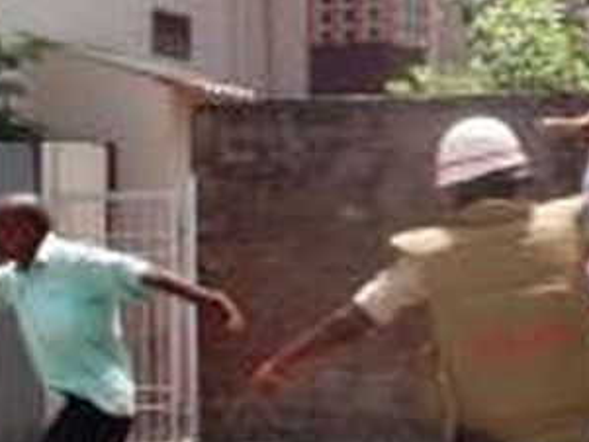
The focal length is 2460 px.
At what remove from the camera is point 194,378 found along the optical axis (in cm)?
1383

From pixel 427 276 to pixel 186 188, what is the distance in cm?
749

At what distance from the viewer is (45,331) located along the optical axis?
27.8ft

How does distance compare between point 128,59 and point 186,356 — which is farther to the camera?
point 128,59

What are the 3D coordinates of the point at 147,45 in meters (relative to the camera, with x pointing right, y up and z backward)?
(-1.20, 1.43, -20.08)

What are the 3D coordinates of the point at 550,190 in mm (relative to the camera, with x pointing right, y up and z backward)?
(1293, 152, -12520)

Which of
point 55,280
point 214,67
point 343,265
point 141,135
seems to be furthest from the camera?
point 214,67

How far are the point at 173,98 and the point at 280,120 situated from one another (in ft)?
13.7

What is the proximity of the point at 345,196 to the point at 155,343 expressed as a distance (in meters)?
1.76

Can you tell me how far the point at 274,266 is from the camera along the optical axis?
44.2 feet

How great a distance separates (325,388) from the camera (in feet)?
43.6

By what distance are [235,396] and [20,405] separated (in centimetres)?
151

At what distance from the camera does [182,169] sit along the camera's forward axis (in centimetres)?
1727

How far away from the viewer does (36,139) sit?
53.9 feet

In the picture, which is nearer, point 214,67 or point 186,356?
point 186,356

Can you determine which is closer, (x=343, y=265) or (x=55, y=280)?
(x=55, y=280)

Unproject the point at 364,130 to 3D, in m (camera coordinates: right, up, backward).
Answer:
(0.38, 0.49, -13.22)

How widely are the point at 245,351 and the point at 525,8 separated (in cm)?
381

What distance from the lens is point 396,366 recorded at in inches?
514

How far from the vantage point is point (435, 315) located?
6.62m

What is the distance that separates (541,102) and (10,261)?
187 inches

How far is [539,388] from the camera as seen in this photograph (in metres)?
6.52

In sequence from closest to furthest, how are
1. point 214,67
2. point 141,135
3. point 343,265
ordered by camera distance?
1. point 343,265
2. point 141,135
3. point 214,67
